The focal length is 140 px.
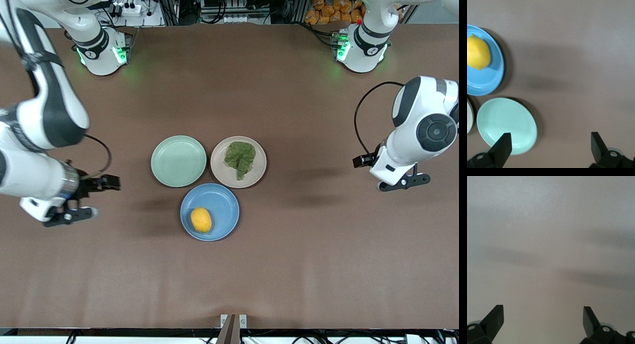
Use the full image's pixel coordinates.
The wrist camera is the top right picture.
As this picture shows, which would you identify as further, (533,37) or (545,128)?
(545,128)

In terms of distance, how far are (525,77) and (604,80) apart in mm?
218

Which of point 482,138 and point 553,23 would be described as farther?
point 482,138

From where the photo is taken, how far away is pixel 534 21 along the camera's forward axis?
1.148 feet

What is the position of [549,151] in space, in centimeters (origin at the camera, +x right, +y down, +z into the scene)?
(-0.4, 22.3, 44.4)

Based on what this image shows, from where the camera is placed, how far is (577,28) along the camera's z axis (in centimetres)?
33.0

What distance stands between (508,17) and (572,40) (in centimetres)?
18.1

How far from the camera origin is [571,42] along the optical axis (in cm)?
34.3

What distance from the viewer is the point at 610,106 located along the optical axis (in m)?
0.361

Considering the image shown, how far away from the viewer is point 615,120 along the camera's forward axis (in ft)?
1.207

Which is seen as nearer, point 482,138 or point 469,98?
point 469,98

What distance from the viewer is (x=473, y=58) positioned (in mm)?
351

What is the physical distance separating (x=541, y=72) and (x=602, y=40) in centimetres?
18.2

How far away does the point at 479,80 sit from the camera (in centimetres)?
41.7

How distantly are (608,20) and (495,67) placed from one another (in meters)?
0.320

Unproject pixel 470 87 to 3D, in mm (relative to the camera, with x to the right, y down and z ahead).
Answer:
(-243, 10, 426)

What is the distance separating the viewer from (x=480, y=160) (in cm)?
10.2
